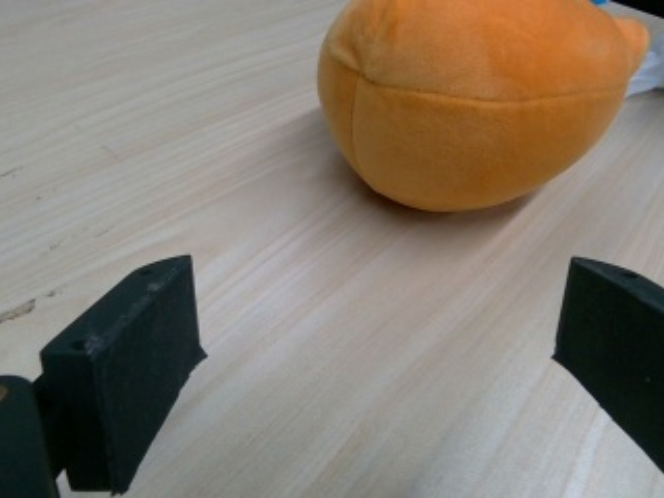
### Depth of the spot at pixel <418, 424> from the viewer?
around 15.3 centimetres

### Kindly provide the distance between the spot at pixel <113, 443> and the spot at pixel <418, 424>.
around 11.0 centimetres

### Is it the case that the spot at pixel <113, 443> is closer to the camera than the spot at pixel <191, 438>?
yes

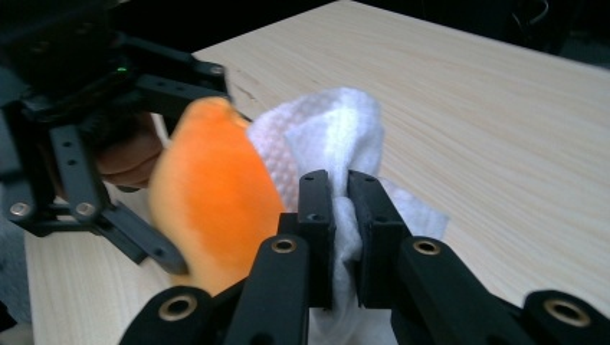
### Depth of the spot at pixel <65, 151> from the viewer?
around 13.3 centimetres

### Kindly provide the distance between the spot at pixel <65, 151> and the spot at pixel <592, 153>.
around 38.6 centimetres

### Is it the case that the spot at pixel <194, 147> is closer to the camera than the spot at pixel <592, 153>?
yes

